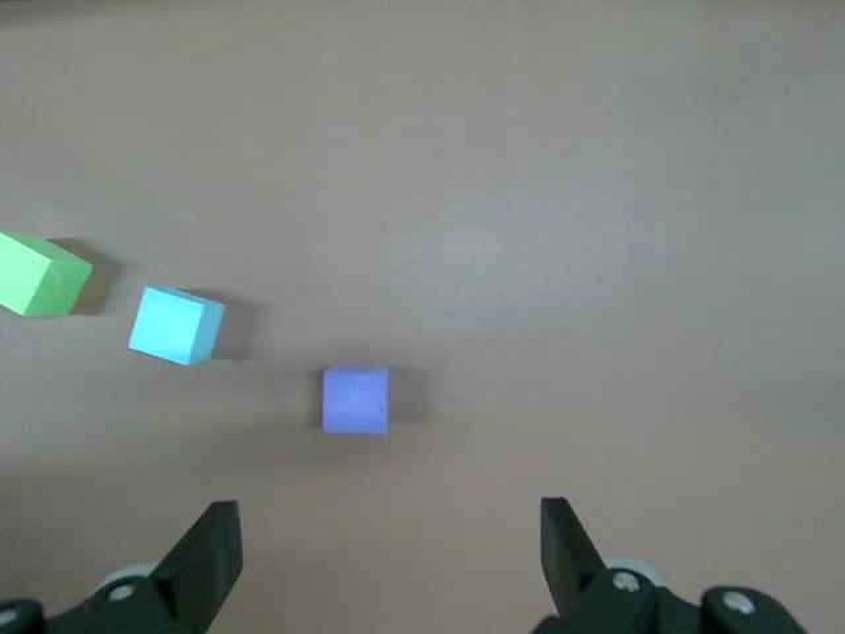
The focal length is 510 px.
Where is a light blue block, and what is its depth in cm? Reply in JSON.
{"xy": [177, 325], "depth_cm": 48.5}
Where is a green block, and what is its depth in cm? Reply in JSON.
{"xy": [42, 274], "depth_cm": 48.2}
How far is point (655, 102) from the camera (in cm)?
54.3
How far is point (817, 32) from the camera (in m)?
0.542
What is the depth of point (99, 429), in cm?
54.8
